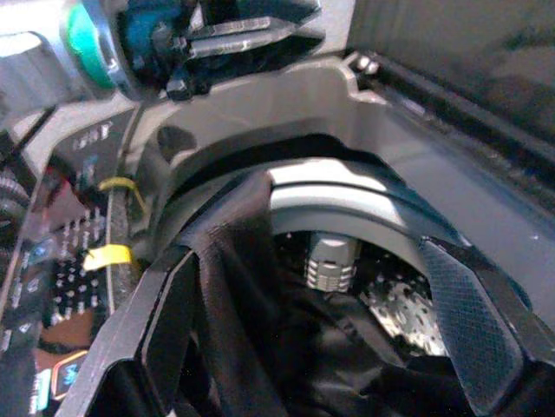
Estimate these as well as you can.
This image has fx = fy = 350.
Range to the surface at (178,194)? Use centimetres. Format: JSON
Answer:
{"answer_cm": 44.3}
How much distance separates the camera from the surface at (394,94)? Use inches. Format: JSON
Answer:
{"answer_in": 15.3}
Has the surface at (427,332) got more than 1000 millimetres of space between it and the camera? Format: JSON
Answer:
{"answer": false}
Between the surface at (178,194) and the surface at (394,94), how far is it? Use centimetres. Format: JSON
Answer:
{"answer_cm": 28.2}
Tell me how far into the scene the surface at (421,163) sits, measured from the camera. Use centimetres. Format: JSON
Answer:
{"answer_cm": 36.1}
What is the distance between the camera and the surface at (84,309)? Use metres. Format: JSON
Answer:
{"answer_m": 0.210}
